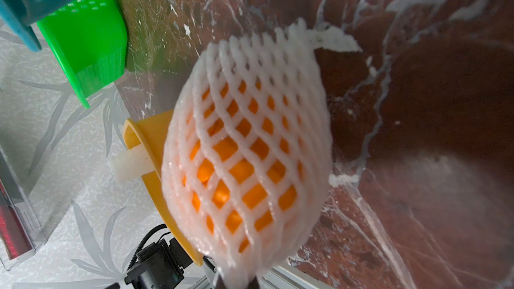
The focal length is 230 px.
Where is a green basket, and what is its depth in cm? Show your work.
Position in the image: (84, 31)
Opposite edges: (61, 65), (126, 29)
Span in the image = √((126 - 61)² + (65 - 29)²) = 74 px
True span ≈ 9.8 cm
Depth = focal length · true span / span in the image = 230 · 9.8 / 74 = 30.5 cm
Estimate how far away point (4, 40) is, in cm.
65.3
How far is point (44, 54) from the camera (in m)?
0.690
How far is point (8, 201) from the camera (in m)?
0.550
